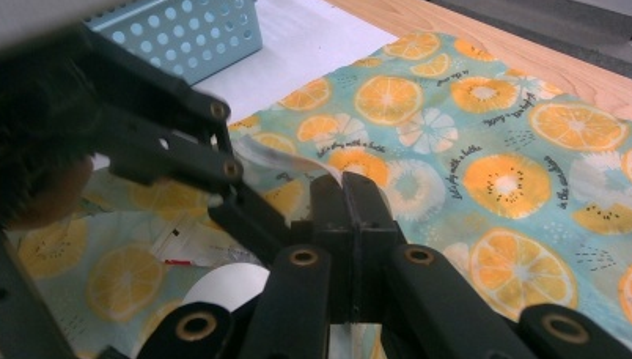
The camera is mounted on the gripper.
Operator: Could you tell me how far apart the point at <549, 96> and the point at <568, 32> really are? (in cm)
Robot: 141.1
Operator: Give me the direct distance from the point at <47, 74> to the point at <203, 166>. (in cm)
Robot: 4.1
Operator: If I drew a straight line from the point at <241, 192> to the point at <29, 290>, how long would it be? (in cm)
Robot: 5.5
